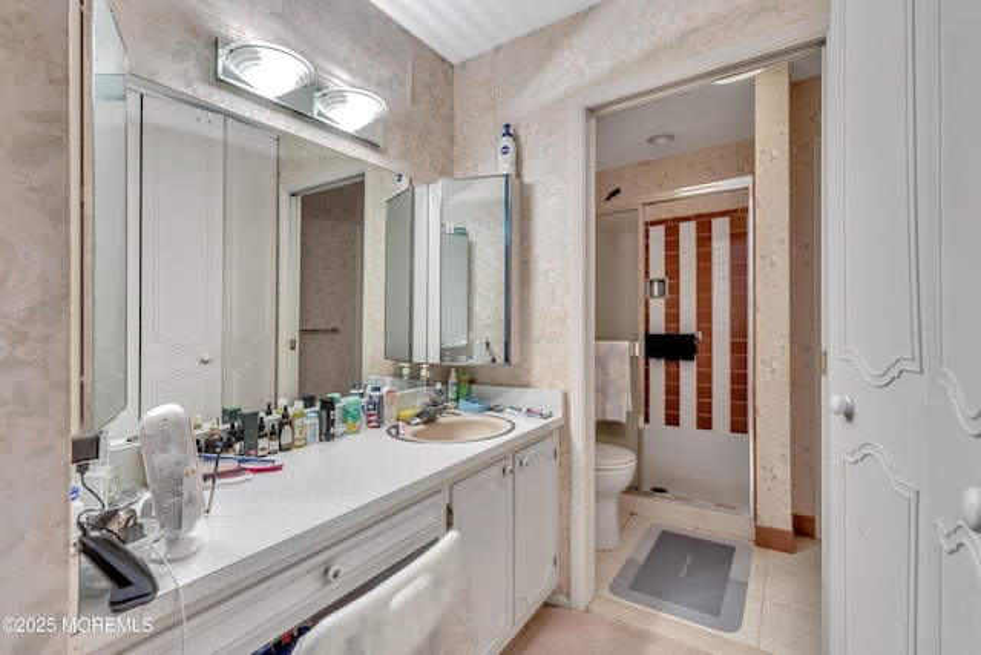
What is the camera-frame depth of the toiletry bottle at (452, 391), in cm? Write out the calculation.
Edge pixels: (452, 367), (452, 409)
Real span parallel to the image plane: about 19.2 cm
Apparent span = 409 - 367 = 42 px
Focal length: about 440 px
Distance from the camera = focal length * real span / apparent span = 440 * 19.2 / 42 = 201.1 cm
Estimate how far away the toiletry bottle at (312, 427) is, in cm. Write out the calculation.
Edge pixels: (311, 408), (313, 444)
Real span parallel to the image plane: about 11.6 cm
Apparent span = sqrt((313 - 311)^2 + (444 - 408)^2) = 36 px
Distance from the camera = focal length * real span / apparent span = 440 * 11.6 / 36 = 141.8 cm
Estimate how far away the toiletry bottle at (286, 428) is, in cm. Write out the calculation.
Edge pixels: (285, 404), (286, 450)
Real span parallel to the image plane: about 14.1 cm
Apparent span = sqrt((286 - 285)^2 + (450 - 404)^2) = 46 px
Distance from the camera = focal length * real span / apparent span = 440 * 14.1 / 46 = 134.9 cm
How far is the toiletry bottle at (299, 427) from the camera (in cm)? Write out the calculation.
Edge pixels: (297, 400), (300, 447)
Real span parallel to the image plane: about 14.9 cm
Apparent span = sqrt((300 - 297)^2 + (447 - 400)^2) = 47 px
Distance from the camera = focal length * real span / apparent span = 440 * 14.9 / 47 = 139.5 cm
